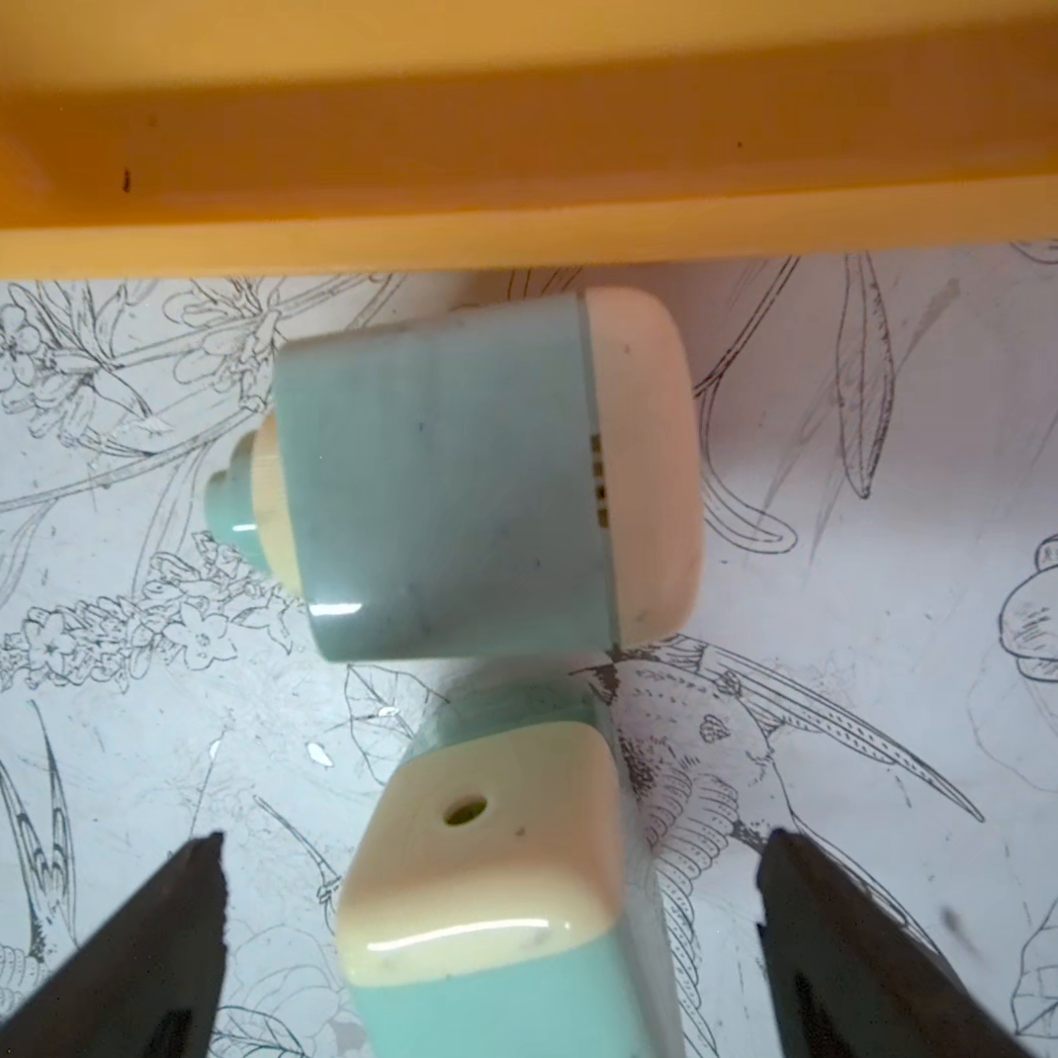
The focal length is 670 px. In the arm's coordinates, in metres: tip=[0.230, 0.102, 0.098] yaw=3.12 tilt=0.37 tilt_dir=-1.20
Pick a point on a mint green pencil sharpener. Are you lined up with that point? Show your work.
Mint green pencil sharpener: pixel (483, 904)
Going straight down, the gripper lands at: (547, 648)
Error right in the picture: about -0.005 m
Error up in the picture: about -0.015 m
Picture right, in the arm's axes = (cos(yaw), sin(yaw)) = (cos(3.12), sin(3.12)) = (-1.000, 0.022)
Picture up, in the arm's axes = (-sin(yaw), cos(yaw)) = (-0.022, -1.000)
Move = error right * picture right + error up * picture up = -0.005 * (-1.000, 0.022) + (-0.015) * (-0.022, -1.000) = (0.005, 0.015) m
New position = tip + move = (0.230, 0.102) + (0.005, 0.015) = (0.235, 0.117) m
Length of the move = sqrt(0.005^2 + 0.015^2) = 0.016 m
Lined up (within 0.02 m)? 0.016 < 0.02, so yes
